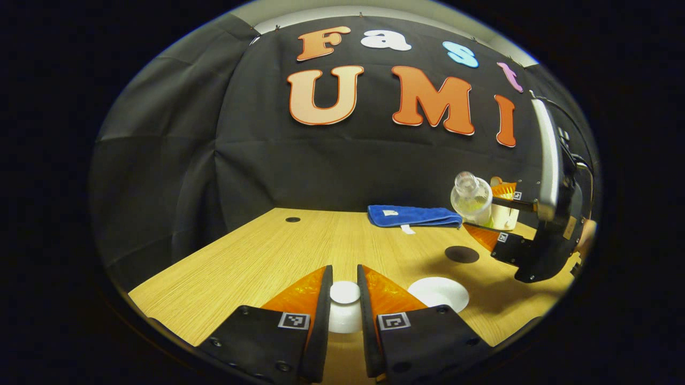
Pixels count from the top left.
Q: Camera-wise, the white teacup lid at pixel (344, 291) or the folded blue cloth at pixel (413, 215), which is closer?
A: white teacup lid
Q: Which one is more in the foreground, the dark round coaster at pixel (462, 254) or the surface at (430, 233)?
A: dark round coaster at pixel (462, 254)
Q: Check if the surface at (246, 275) is closer to camera than the surface at (358, 189).
A: yep
Q: Find the distance between the surface at (205, 209) and the camera. I need it in centimeters.
A: 56
